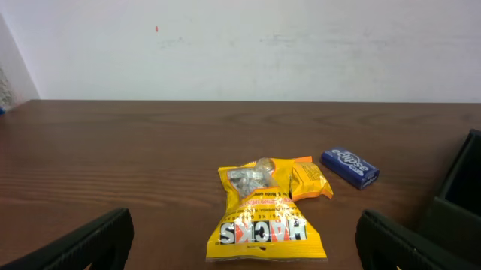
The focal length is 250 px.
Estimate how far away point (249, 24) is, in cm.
52.6
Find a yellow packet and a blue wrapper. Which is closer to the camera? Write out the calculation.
Yellow packet: pixel (264, 231), depth: about 24.4 cm
Blue wrapper: pixel (341, 161), depth: about 35.9 cm
Comparison: 24.4 < 35.9
Closer: yellow packet
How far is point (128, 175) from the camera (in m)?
0.371
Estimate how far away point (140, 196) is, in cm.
33.3
